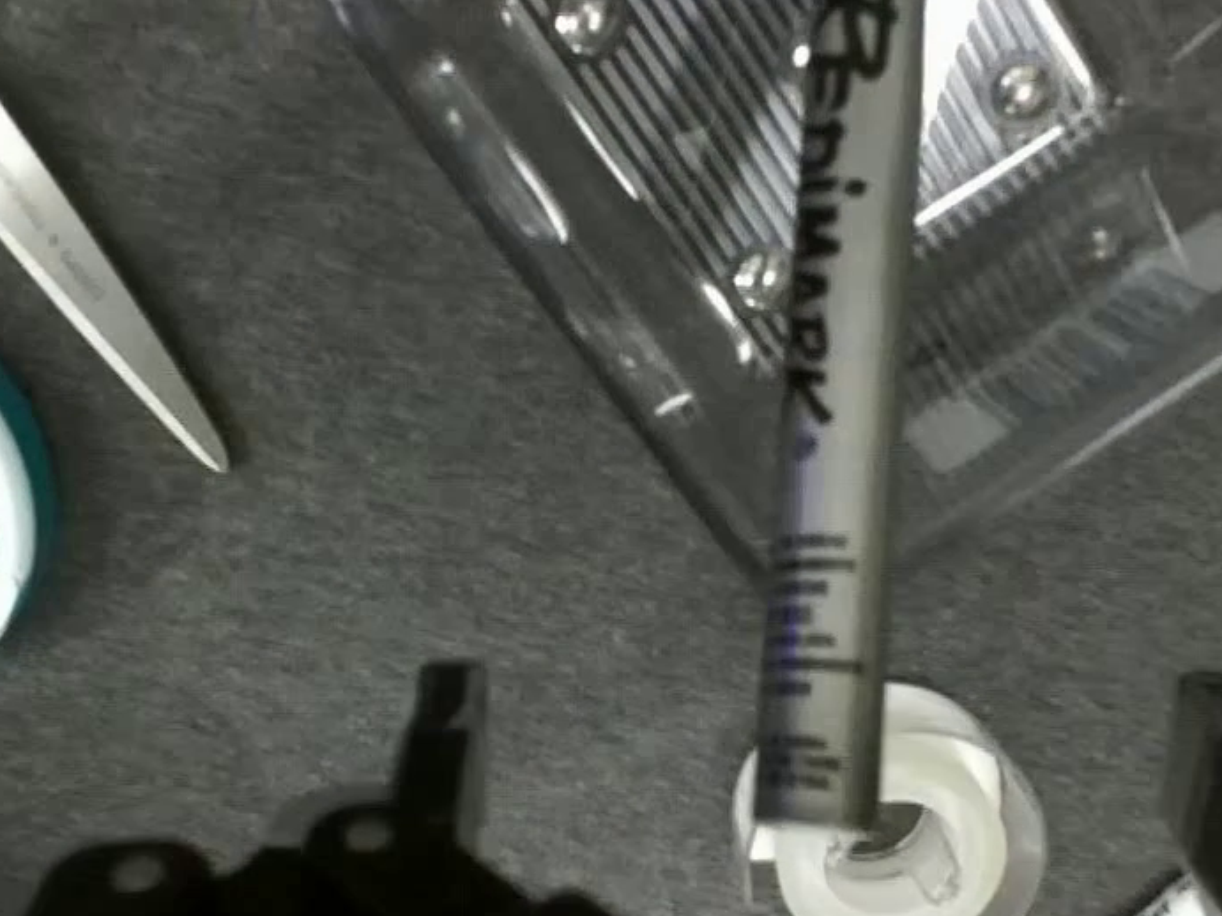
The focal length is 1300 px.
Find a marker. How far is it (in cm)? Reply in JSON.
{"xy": [821, 407], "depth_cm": 14.9}
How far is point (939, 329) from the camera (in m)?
0.23
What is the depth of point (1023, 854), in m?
0.26
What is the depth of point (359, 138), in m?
0.21
